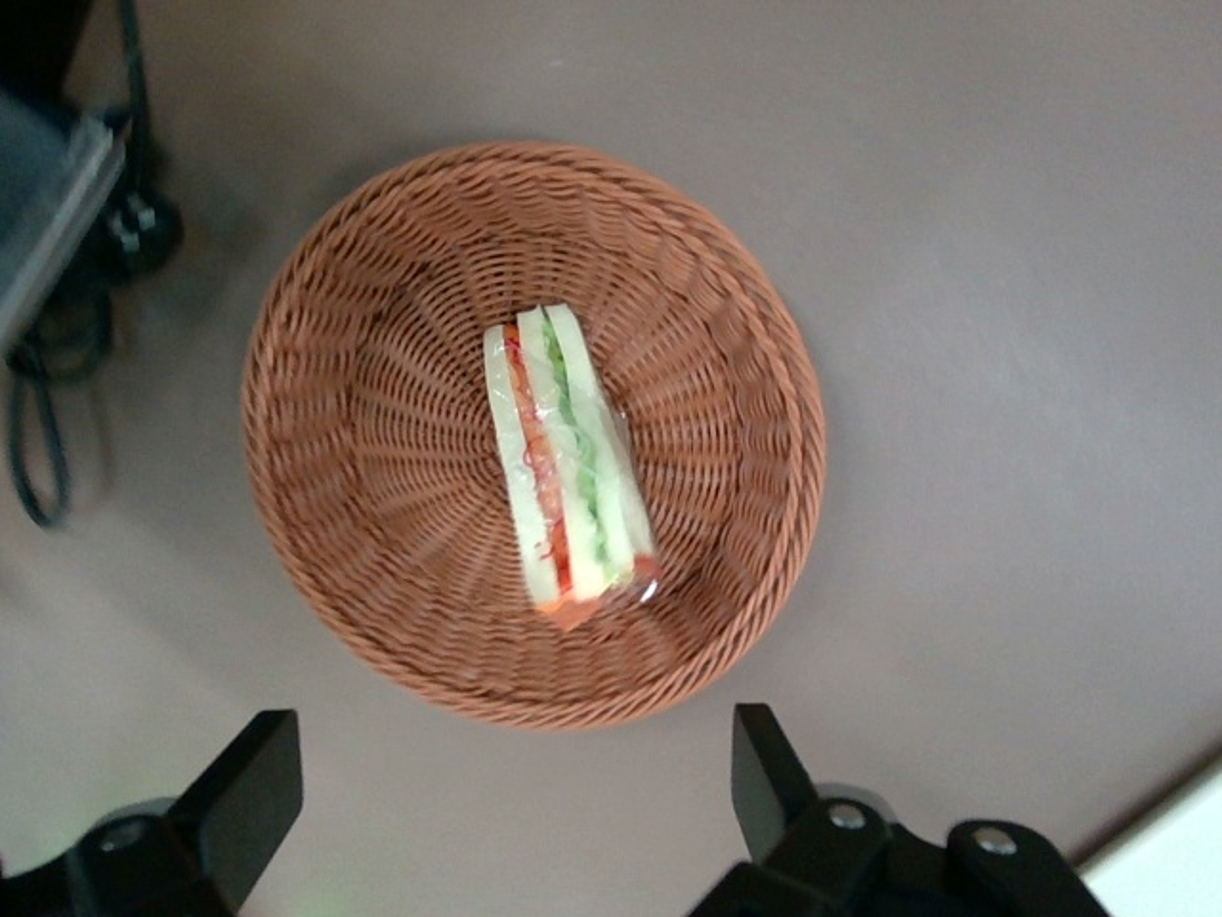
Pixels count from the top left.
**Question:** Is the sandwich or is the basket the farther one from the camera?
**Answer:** The basket

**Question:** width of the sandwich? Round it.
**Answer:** 6 centimeters

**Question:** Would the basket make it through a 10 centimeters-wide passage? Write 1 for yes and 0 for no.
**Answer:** 0

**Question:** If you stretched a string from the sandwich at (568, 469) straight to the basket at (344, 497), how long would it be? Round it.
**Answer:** 17 centimeters

